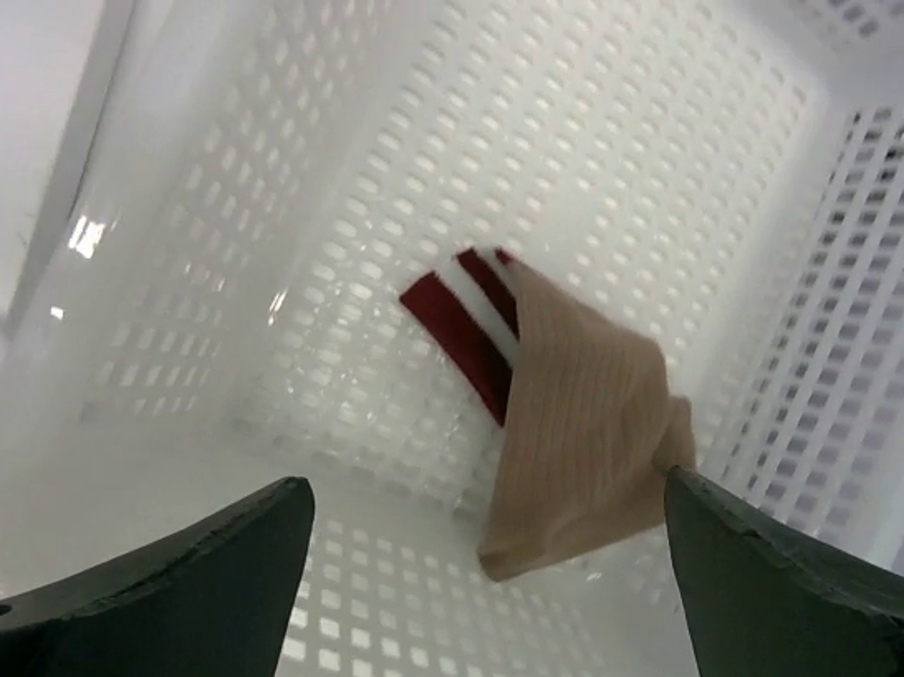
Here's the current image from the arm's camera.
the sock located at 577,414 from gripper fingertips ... 0.125 metres
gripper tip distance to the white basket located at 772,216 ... 0.246 metres
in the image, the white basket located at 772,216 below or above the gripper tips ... above
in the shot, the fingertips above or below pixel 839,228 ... below
